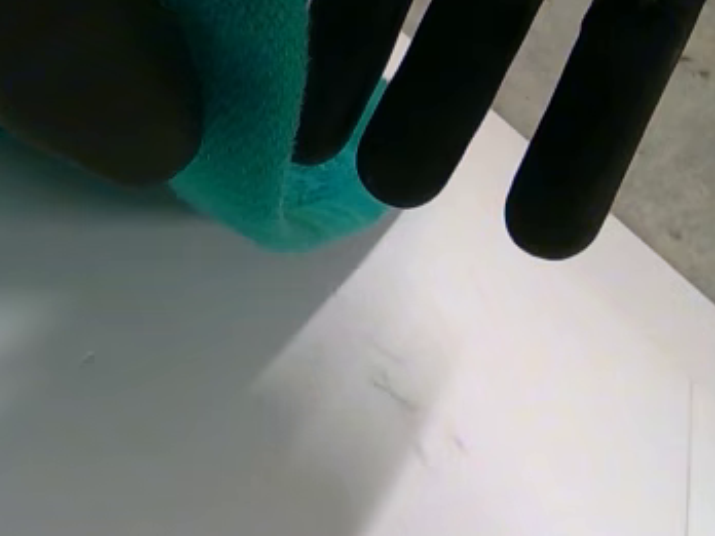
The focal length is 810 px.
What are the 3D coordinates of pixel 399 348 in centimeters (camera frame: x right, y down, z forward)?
(1.3, 2.5, 26.4)

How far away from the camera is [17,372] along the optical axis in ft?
0.54

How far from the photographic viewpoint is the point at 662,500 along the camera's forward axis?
1.004ft

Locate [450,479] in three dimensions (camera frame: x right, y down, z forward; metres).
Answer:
(0.026, 0.059, 0.231)

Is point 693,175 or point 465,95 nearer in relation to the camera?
point 465,95

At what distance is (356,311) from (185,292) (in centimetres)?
6.6

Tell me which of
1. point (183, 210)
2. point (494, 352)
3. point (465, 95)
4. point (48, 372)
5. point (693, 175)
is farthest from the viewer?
point (693, 175)

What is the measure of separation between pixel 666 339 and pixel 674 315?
0.154 feet

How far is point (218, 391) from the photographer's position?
0.20 meters

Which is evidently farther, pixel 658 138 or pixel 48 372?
pixel 658 138

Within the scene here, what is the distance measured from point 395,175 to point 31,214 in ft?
0.37

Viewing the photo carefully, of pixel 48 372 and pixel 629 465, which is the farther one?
pixel 629 465

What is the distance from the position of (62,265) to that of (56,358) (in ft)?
0.10

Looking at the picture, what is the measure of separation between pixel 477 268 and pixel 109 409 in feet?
0.67

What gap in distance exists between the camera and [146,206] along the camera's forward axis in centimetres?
23.3

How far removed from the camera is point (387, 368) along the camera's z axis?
0.821ft

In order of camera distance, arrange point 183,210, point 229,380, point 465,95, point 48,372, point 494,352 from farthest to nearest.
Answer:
1. point 494,352
2. point 183,210
3. point 229,380
4. point 48,372
5. point 465,95

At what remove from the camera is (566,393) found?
1.038ft

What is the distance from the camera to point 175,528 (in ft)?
0.54

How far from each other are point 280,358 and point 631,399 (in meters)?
0.19

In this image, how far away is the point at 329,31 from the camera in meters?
0.13

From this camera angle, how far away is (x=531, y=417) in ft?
0.94

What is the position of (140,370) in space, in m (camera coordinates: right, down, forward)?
(-0.051, 0.024, 0.187)
